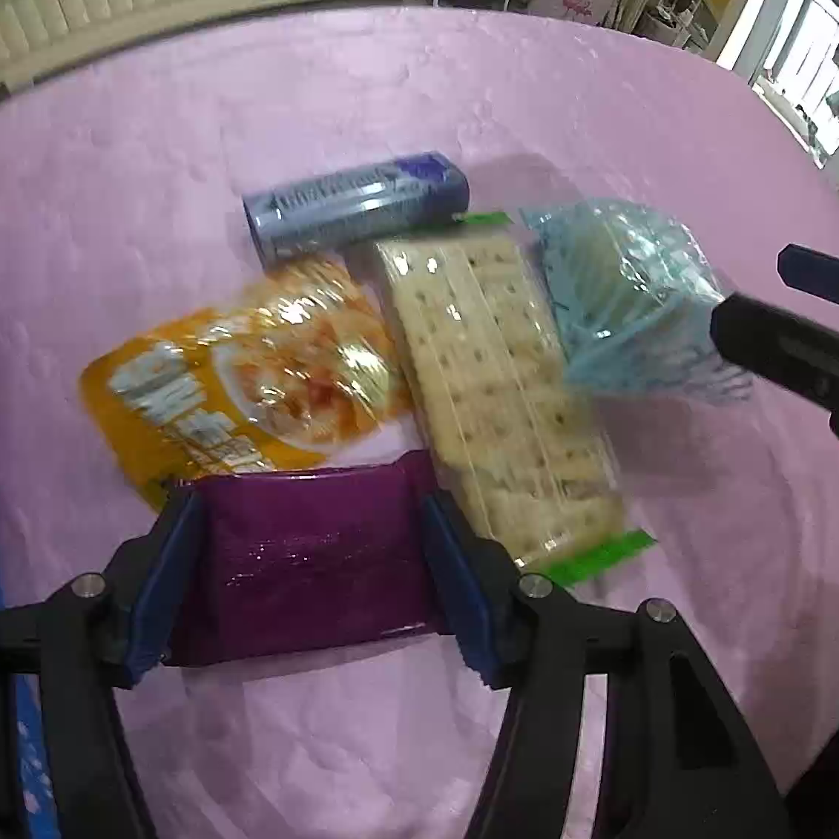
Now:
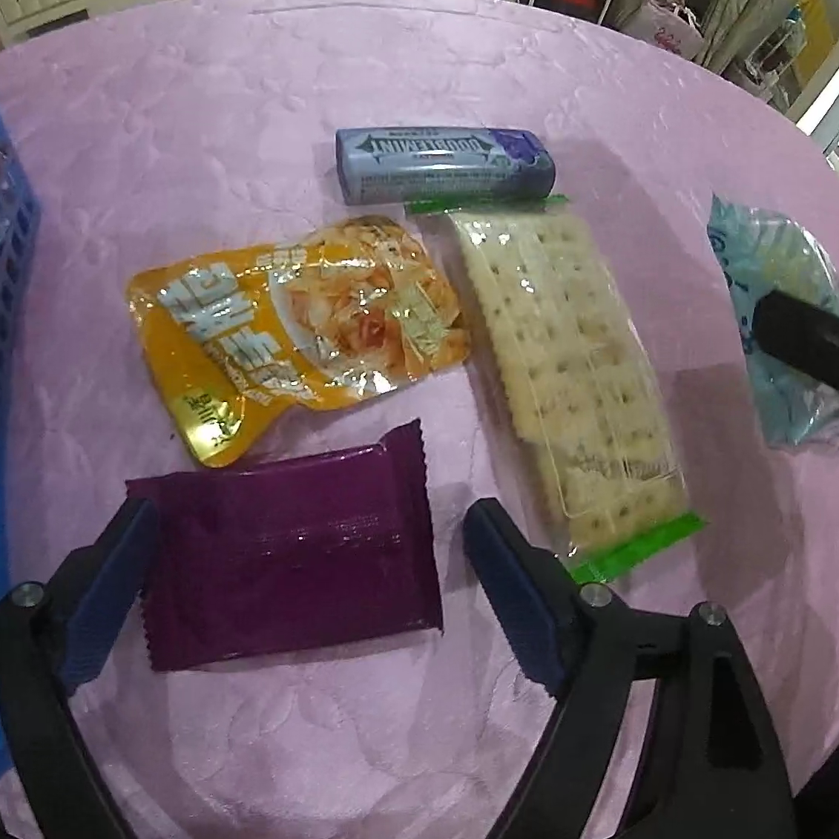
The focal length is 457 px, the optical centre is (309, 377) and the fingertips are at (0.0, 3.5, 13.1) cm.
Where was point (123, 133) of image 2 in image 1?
[44, 234]
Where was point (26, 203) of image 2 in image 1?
out of view
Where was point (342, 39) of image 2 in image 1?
[242, 89]
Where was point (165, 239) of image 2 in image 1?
[101, 341]
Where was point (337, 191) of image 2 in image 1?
[254, 258]
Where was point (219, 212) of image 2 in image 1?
[145, 304]
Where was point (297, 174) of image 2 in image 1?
[213, 249]
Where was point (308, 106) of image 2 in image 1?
[216, 171]
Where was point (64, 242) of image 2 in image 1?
[8, 358]
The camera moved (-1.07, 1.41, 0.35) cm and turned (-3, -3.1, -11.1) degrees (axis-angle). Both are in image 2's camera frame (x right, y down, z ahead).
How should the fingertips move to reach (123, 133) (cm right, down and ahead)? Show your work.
Same point in image 1: (44, 234)
Lens distortion: too large to triangulate
Depth ≈ 16.3 cm
Right of the camera ≈ -7.9 cm
Down from the camera ≈ -10.4 cm
From the fingertips = (right, down, depth) − fingertips = (-7.9, -10.4, 16.3) − (0.0, 3.5, 13.1) = (-7.9, -13.9, 3.2) cm
Would the fingertips close on that exact spot? no
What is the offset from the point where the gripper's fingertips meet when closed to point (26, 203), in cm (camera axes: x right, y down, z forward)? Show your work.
Same point in image 1: out of view, so can't triangulate
Depth ≈ 13.9 cm
Right of the camera ≈ -10.7 cm
Down from the camera ≈ -6.6 cm
From the fingertips = (right, down, depth) − fingertips = (-10.7, -6.6, 13.9) − (0.0, 3.5, 13.1) = (-10.7, -10.1, 0.8) cm
Would the fingertips close on that exact spot? no
